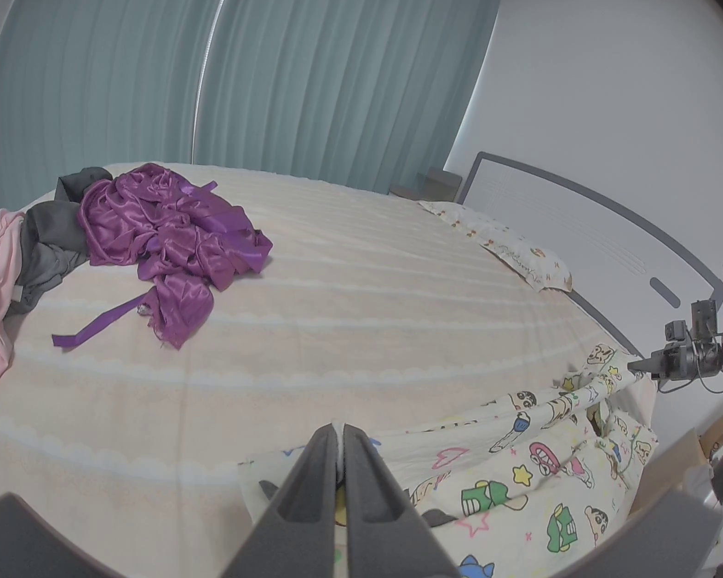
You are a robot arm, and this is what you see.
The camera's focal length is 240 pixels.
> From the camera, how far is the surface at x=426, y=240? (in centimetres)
71.1 centimetres
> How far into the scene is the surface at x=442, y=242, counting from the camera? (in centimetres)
74.6 centimetres
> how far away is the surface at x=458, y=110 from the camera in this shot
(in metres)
1.412 metres
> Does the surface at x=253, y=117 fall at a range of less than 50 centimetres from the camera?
no
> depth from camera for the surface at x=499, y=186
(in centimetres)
125.3 centimetres
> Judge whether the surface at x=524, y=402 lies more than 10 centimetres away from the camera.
yes
